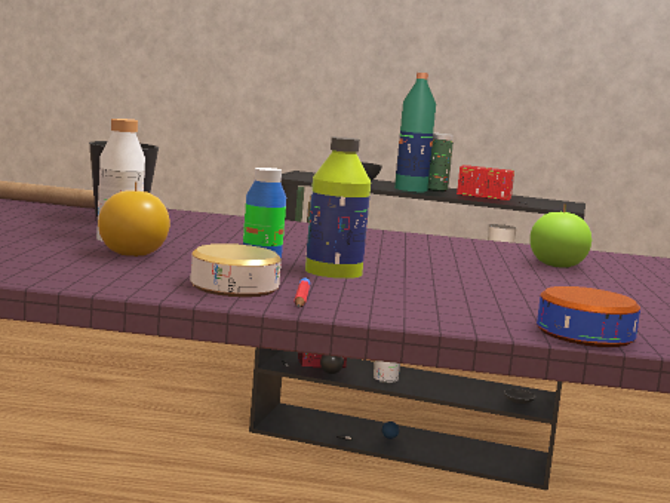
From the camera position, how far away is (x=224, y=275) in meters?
0.877

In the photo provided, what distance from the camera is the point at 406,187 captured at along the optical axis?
2.558 meters

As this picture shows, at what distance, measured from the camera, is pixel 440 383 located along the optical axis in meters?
2.713

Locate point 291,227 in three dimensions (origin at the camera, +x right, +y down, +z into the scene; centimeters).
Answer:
(-5.9, -3.2, 129.9)

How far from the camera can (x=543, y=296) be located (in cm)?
85.8

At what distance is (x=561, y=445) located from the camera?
2863mm

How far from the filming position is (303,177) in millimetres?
2669

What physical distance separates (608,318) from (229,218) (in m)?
0.639

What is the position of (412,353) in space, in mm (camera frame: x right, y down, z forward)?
(66, 87, 826)

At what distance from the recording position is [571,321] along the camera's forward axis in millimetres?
827

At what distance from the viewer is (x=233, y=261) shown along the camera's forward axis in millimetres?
876

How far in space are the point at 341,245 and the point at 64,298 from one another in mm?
297

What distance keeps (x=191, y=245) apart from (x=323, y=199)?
0.651ft

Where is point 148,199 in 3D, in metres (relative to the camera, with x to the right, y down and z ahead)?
(-0.195, -0.054, 1.001)

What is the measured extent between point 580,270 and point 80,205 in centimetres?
65.9

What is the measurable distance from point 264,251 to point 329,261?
98mm

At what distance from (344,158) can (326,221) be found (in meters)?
0.069

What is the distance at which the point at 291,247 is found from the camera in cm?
115.8
